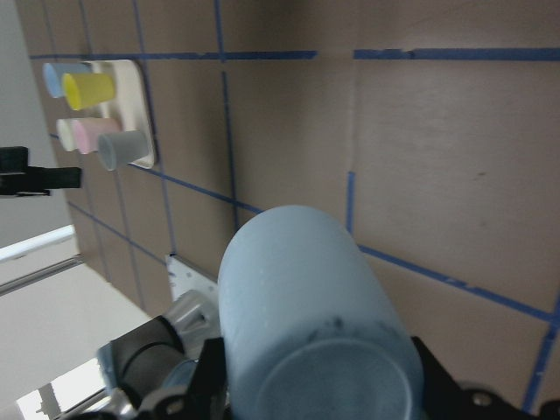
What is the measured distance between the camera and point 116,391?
0.660 m

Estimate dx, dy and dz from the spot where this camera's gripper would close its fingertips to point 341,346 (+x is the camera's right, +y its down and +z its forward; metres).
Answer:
(0.005, -0.020, -0.048)

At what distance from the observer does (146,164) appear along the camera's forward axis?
875 millimetres

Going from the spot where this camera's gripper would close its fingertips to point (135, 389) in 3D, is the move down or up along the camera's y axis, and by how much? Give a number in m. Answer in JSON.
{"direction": "down", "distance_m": 0.235}

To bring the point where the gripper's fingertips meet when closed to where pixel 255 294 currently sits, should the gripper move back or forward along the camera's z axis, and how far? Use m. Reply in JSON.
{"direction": "back", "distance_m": 0.025}

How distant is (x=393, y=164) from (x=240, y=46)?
27.9 cm

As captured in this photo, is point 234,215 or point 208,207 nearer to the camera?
point 234,215

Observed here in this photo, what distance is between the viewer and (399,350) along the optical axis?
0.117 meters

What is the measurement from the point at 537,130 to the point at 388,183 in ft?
0.528

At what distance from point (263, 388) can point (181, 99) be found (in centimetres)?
67.4

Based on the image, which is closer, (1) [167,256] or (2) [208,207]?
(2) [208,207]

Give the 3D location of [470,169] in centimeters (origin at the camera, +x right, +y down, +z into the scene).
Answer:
(18.7, -4.0, 40.4)

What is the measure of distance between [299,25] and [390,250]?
0.970ft

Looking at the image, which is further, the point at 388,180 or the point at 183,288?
the point at 183,288

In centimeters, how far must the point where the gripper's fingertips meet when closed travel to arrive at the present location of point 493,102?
31.7

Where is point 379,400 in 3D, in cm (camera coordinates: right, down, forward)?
(2.9, 5.6, 12.0)

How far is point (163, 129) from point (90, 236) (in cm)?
73.3

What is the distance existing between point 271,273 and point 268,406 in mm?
42

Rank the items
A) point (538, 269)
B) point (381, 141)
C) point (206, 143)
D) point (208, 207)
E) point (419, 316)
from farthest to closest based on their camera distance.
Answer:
1. point (208, 207)
2. point (206, 143)
3. point (419, 316)
4. point (381, 141)
5. point (538, 269)

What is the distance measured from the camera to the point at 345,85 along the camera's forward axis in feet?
1.552

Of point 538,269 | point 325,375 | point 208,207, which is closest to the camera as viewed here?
point 325,375

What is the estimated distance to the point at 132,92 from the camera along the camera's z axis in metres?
0.827

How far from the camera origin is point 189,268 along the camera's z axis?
2.895 feet

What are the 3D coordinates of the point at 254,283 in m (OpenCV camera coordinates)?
(-0.010, 0.025, 0.141)

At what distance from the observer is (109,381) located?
2.336 ft

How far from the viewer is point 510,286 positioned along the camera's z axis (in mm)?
414

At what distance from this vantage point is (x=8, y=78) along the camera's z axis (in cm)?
131.0
